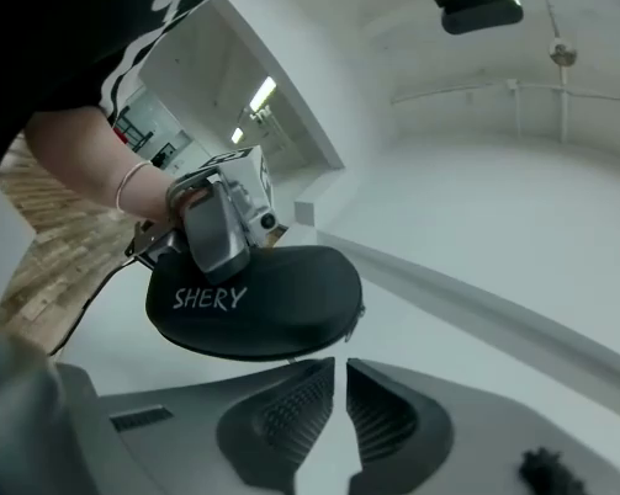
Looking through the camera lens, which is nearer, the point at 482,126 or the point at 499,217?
the point at 499,217

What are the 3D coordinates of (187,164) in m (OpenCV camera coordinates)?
(-3.399, -2.307, 4.623)

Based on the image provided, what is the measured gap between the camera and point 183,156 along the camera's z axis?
14.872 feet

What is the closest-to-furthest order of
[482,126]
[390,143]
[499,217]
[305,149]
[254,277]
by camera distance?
[254,277], [499,217], [482,126], [390,143], [305,149]

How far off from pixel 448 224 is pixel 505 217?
0.337 meters

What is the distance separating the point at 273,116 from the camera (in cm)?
335.9

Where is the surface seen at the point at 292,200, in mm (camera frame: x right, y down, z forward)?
(-268, -718, 2814)

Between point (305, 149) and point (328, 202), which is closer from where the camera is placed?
point (328, 202)

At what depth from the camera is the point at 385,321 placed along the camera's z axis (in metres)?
0.927

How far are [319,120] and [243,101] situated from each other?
3319 millimetres

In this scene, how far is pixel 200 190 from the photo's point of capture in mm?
161

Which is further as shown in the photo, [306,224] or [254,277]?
[306,224]

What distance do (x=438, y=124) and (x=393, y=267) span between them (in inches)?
71.98

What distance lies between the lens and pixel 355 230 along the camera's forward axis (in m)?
1.351

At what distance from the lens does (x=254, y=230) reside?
211 mm

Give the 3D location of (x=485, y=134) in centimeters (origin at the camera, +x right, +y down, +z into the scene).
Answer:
(163.9, -116.8, 119.6)

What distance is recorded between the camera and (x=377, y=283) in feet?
3.693

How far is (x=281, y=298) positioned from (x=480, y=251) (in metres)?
1.017

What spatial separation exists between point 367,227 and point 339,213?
40.2 cm

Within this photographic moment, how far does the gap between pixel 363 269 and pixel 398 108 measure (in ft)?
6.634

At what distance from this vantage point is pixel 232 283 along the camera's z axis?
102mm

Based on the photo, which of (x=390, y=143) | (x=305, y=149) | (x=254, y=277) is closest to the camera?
(x=254, y=277)

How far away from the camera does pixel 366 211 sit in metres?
1.426
